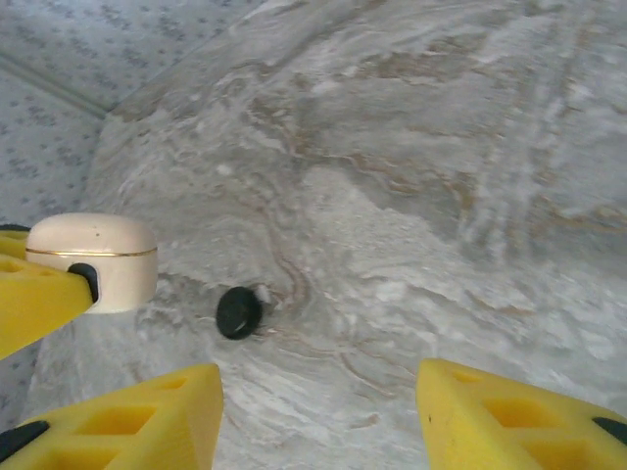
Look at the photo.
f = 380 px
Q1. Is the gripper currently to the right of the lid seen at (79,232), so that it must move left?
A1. yep

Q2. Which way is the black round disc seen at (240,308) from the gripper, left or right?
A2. left

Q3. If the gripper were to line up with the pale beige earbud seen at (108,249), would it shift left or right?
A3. left

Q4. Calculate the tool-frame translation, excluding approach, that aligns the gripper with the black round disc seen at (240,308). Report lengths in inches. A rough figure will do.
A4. left: 3 inches, down: 5 inches

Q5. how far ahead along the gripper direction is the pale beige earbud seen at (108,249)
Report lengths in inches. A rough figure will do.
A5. 3 inches

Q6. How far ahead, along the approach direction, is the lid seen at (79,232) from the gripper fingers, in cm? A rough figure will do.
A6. 7 centimeters

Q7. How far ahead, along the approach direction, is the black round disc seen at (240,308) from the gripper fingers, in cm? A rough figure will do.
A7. 21 centimeters

